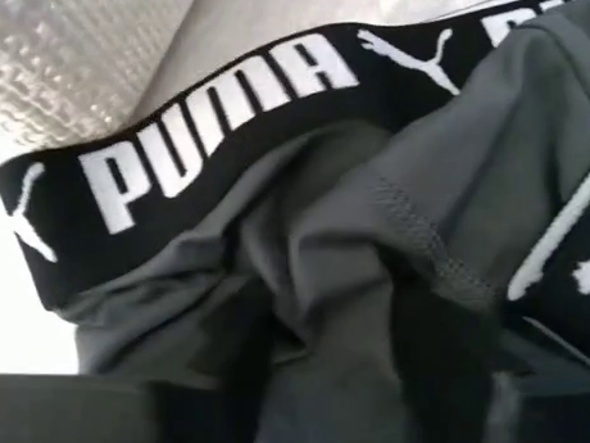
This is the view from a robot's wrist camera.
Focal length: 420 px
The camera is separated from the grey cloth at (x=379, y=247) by 98 millimetres.
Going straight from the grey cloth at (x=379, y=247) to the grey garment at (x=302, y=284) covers 20 millimetres.
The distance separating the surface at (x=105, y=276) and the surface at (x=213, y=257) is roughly 26 millimetres.
